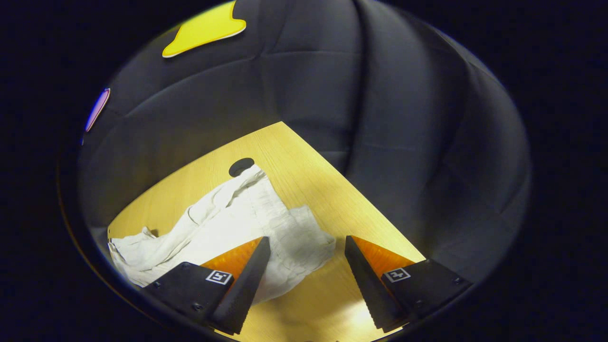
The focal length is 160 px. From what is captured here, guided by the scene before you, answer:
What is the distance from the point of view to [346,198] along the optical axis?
0.182 metres

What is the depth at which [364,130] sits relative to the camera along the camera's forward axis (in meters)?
0.370

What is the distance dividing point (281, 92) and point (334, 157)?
0.269 m

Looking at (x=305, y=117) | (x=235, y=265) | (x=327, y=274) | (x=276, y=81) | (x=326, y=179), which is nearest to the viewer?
(x=235, y=265)

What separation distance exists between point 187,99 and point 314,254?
391 millimetres

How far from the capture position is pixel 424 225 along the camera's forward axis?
302 mm

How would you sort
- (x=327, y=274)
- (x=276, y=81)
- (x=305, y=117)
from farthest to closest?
(x=305, y=117)
(x=276, y=81)
(x=327, y=274)

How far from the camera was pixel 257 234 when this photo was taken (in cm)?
15.0

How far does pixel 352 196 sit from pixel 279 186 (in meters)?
0.100

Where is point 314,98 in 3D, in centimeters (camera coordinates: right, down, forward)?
(2.4, -21.9, 33.8)

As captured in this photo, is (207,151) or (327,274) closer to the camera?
(327,274)

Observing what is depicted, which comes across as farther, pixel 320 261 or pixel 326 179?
pixel 326 179

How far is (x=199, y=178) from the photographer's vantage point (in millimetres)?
256

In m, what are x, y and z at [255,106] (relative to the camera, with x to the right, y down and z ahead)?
(-0.115, -0.180, 0.308)

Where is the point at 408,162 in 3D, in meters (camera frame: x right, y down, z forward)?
(0.257, -0.034, 0.311)

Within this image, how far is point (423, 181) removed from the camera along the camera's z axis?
0.297 m

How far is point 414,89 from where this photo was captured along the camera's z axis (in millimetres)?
211

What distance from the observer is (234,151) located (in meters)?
0.301

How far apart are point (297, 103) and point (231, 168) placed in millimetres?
233

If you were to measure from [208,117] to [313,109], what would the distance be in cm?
26.0

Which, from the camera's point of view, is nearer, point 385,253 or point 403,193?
point 385,253

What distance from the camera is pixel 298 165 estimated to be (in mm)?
237

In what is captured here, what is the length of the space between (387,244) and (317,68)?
0.412 meters
